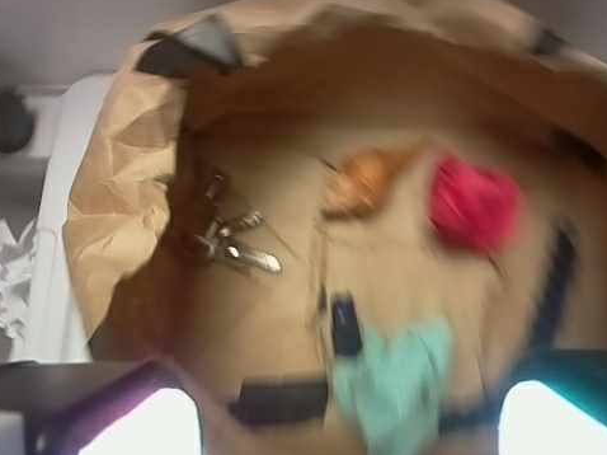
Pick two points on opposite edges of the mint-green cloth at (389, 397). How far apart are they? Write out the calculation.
Real size ≈ 5.6 cm
Opposite edges: (333, 385), (439, 408)
Apparent size = sqrt((439 - 333)^2 + (408 - 385)^2) = 108 px
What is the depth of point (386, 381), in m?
0.187
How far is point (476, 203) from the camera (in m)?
0.220
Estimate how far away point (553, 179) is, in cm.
26.3
